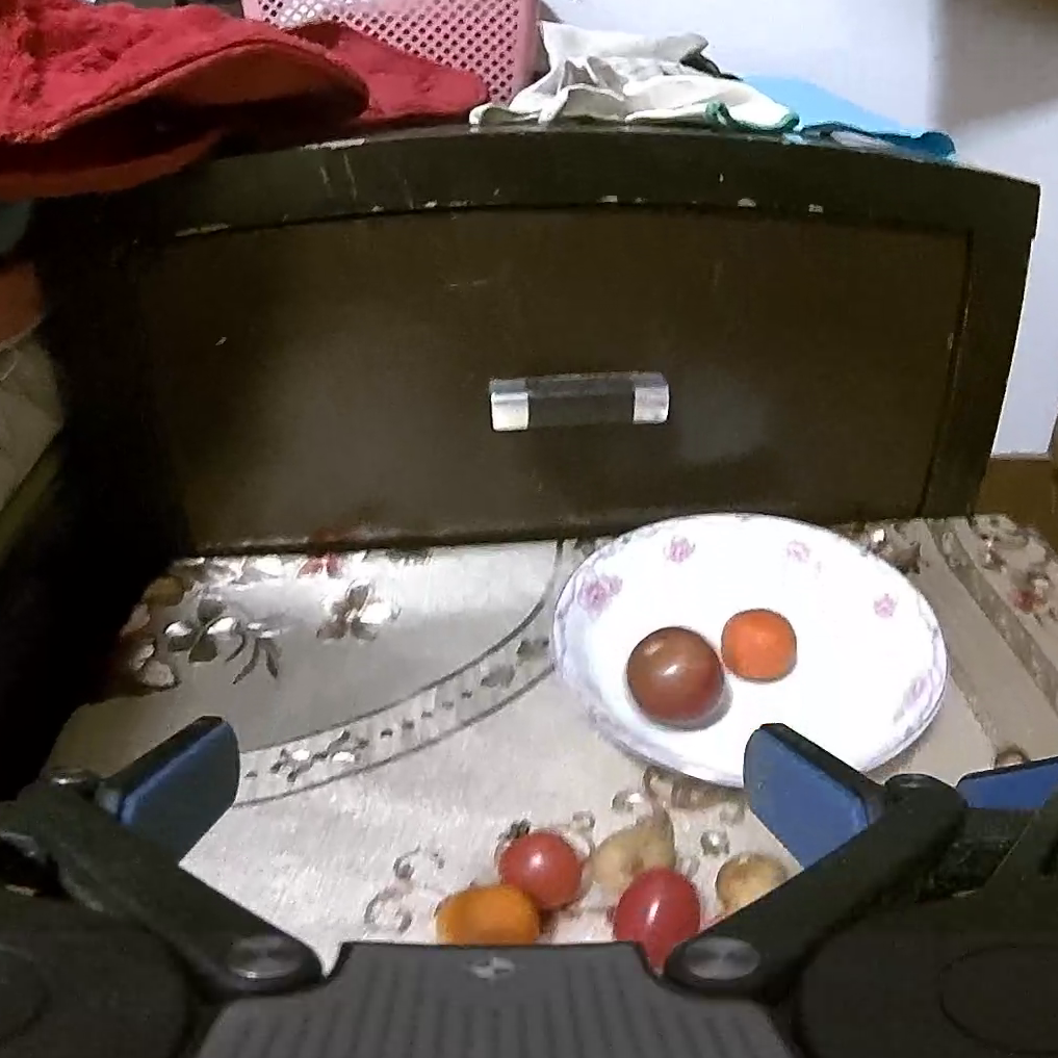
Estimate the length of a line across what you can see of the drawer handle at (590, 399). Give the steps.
True size ≈ 9.0 cm
Opposite edges: (490, 405), (669, 396)
Size in pixels = √((669 - 490)² + (405 - 396)²) = 179 px
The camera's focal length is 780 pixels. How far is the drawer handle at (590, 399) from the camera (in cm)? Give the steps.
Depth = focal length × true size / size in pixels = 780 × 9.0 / 179 = 39.2 cm
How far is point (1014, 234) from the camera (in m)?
0.340
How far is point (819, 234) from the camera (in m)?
0.350
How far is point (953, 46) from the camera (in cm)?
59.9
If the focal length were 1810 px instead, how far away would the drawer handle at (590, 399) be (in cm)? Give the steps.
Depth = focal length × true size / size in pixels = 1810 × 9.0 / 179 = 91.0 cm
